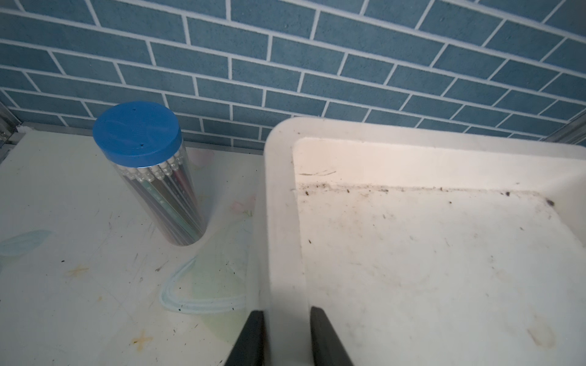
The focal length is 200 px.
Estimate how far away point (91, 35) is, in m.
0.300
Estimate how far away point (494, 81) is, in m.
0.371
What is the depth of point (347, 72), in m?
0.351
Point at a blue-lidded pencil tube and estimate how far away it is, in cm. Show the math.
Location: (137, 130)
Edges: (131, 190), (185, 151)
Apparent size = sqrt((185 - 131)^2 + (190 - 151)^2) = 67 px
Actual size: about 6.6 cm
Depth = focal length * actual size / apparent size = 200 * 6.6 / 67 = 19.7 cm
